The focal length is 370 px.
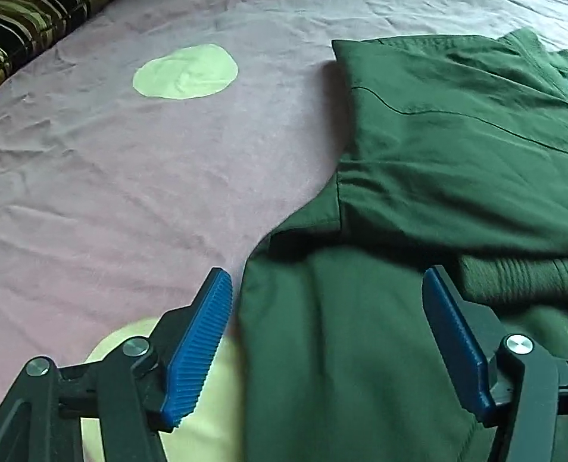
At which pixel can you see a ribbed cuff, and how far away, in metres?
(515,275), 0.152 metres

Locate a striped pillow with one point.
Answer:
(8, 37)

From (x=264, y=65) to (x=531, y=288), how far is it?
10.74 inches

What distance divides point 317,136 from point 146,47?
0.796 feet

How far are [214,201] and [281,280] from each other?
7.0 cm

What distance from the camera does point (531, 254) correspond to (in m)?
0.153

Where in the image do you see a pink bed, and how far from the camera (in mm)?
[86, 199], 222 mm

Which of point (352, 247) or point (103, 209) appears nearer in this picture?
point (352, 247)

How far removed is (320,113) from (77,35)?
1.259ft

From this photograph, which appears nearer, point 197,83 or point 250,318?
point 250,318

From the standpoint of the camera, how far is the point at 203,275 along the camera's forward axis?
0.187 m

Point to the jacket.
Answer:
(515,199)

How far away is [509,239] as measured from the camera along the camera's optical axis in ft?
0.519

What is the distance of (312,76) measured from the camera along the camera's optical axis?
283mm

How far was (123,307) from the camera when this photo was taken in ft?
0.582

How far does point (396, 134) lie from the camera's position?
0.225m

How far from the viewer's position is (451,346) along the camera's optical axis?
0.278 feet

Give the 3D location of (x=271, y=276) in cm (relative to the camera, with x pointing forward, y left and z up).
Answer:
(17.5, 0.6, -2.2)

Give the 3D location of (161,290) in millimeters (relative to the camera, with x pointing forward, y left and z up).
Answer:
(183, 65, -32)

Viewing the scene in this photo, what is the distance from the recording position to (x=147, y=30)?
0.363 meters

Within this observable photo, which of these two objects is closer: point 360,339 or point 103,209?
point 360,339
